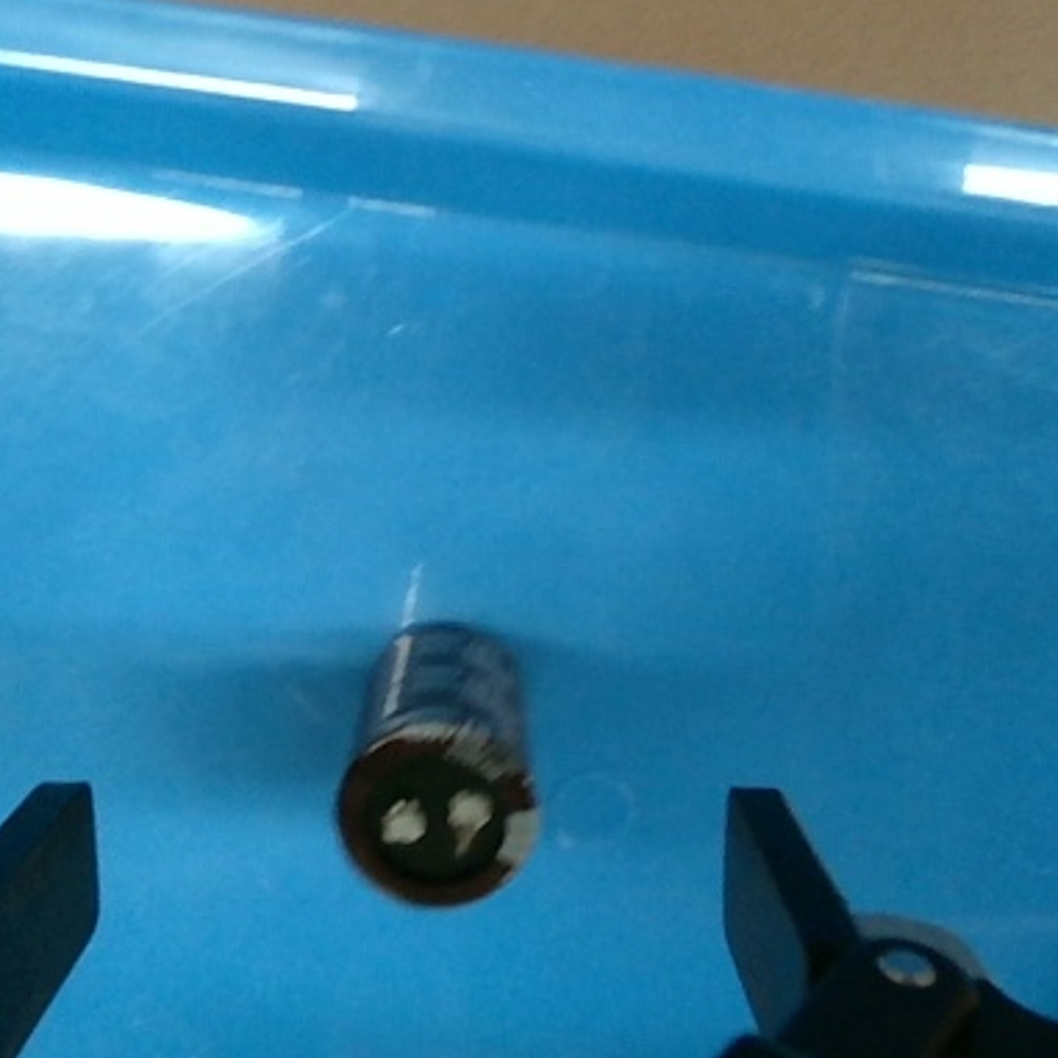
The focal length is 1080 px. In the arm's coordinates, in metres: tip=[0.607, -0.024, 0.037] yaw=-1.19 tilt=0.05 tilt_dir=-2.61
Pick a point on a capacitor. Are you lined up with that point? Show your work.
Capacitor: at (440, 759)
Where the gripper would land: (410, 852)
Offset right in the image ≈ 0.005 m
Offset up in the image ≈ 0.016 m
Image right, in the arm's axes = (cos(yaw), sin(yaw)) = (cos(-1.19), sin(-1.19)) = (0.372, -0.928)
Image up, in the arm's axes = (-sin(yaw), cos(yaw)) = (0.928, 0.372)
Move = offset right × image right + offset up × image up = 0.005 × (0.372, -0.928) + 0.016 × (0.928, 0.372) = (0.017, 0.001) m
Target = tip + move = (0.607, -0.024) + (0.017, 0.001) = (0.624, -0.023) m
Distance to move = √(0.017² + 0.001²) = 0.017 m
Lined up (within 0.02 m)? 0.017 < 0.02, so yes
